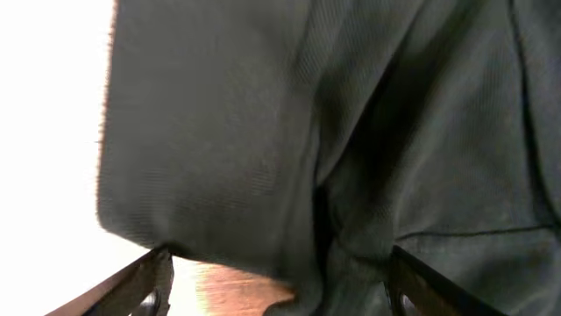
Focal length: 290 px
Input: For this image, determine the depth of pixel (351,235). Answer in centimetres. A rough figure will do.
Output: 10 centimetres.
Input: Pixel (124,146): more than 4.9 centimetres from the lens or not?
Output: Yes.
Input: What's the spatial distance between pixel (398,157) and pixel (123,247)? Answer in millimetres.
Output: 101 millimetres.
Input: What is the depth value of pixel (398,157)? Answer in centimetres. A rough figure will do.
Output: 10 centimetres.
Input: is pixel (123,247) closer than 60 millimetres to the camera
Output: No.
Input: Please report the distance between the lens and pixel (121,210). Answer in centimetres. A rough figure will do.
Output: 9 centimetres.
